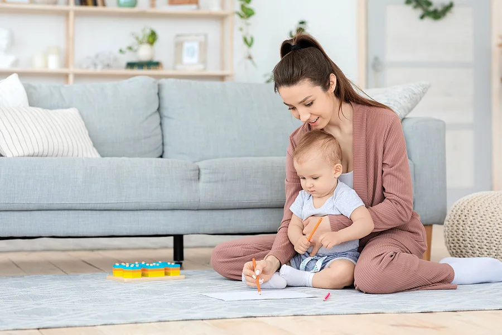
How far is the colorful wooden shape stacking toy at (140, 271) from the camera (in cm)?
375.7
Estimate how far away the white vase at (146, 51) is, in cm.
796.2
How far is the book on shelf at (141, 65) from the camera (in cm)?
794.3
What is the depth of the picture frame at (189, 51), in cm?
817.6
